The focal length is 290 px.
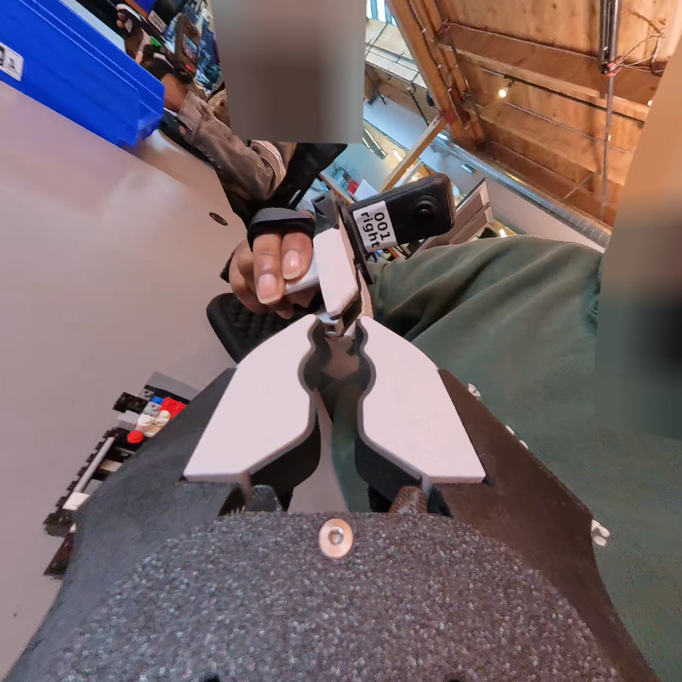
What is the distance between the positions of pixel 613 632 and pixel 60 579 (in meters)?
0.205

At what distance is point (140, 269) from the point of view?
30.5 cm

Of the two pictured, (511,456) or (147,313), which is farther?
(147,313)

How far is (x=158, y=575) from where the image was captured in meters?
0.044

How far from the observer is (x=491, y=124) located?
498.4cm

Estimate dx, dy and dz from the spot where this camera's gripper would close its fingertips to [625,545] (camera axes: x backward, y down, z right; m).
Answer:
(-0.030, 0.134, 0.174)

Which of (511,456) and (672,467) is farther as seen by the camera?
(672,467)

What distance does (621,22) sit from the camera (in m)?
2.563

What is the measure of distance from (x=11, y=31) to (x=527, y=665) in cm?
67.7

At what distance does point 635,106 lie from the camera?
2.801 m

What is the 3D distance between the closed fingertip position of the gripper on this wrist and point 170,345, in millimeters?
197

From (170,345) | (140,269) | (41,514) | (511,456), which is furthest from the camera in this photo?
(140,269)

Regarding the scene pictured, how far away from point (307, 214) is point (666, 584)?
0.985 ft

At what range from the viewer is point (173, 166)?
22.34 inches

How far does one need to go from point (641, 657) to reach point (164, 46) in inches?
41.74

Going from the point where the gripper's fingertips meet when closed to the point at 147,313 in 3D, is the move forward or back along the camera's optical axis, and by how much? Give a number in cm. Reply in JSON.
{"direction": "forward", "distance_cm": 12.8}

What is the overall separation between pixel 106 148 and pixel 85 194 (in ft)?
0.542

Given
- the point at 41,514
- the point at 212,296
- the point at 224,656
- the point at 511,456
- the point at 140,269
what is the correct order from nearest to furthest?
the point at 224,656, the point at 511,456, the point at 41,514, the point at 140,269, the point at 212,296

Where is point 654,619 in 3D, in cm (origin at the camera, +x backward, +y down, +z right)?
(-16.3, 15.8, 17.9)

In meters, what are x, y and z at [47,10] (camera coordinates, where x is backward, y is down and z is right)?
(-0.460, -0.531, -0.472)

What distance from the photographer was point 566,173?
14.461ft

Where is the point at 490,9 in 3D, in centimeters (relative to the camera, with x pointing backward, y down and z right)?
(-355.8, -411.9, 186.2)

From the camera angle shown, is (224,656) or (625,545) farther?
(625,545)

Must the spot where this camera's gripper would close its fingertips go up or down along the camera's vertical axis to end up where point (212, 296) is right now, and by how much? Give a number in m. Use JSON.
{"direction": "up", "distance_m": 0.046}

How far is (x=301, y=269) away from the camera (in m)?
0.162

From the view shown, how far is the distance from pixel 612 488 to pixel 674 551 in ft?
0.122

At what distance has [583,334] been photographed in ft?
0.812
